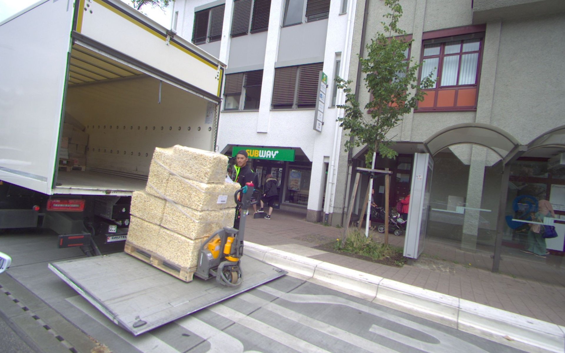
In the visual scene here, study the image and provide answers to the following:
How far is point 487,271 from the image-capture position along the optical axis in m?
6.17

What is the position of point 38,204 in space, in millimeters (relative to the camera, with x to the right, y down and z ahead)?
(-4295, 340, 5084)

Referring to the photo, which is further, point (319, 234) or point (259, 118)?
point (259, 118)

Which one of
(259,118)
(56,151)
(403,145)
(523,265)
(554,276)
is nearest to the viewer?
(56,151)

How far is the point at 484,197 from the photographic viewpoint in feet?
32.6

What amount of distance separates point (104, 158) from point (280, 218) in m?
6.05

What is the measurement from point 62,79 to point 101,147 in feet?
16.0

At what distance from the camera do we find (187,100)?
19.9 ft

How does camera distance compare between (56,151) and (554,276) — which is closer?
(56,151)

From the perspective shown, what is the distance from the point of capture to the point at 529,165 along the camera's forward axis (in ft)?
36.5

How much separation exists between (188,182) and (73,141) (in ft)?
20.5

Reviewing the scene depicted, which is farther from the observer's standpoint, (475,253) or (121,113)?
(475,253)

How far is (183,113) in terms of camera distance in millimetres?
6079

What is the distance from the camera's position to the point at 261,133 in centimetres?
1221

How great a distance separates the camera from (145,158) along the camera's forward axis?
22.0 ft

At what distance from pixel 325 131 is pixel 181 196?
7.89 m

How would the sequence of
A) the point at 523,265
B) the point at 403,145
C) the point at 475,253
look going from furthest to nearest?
1. the point at 403,145
2. the point at 475,253
3. the point at 523,265

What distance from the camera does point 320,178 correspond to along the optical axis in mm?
10680

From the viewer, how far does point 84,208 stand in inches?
152

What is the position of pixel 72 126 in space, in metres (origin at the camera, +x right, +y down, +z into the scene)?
(-5.83, -1.55, 8.02)

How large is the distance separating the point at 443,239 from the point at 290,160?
6.08 metres

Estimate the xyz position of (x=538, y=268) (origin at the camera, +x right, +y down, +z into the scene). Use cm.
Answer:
(627, 198, 713)

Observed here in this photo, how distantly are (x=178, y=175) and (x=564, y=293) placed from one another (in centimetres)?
690
